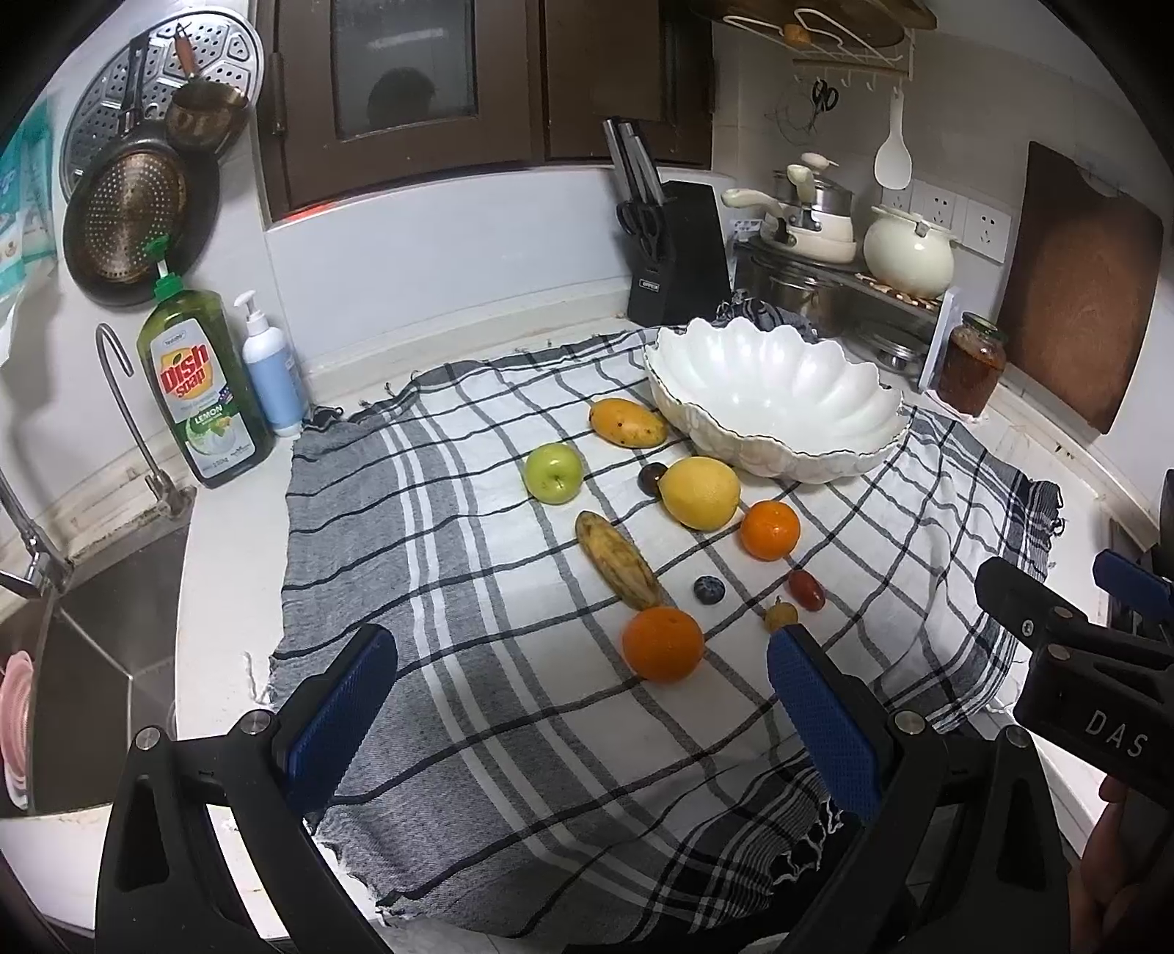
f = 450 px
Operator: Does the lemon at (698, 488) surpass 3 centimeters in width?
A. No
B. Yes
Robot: B
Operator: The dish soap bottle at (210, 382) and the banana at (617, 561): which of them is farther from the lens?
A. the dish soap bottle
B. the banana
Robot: A
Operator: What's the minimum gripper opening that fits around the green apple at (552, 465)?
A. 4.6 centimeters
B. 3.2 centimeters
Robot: A
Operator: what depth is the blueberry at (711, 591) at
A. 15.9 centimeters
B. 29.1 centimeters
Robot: B
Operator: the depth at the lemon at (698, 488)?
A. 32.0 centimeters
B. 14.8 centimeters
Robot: A
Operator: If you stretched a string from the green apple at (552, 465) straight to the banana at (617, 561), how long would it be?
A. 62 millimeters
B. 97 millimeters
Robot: B
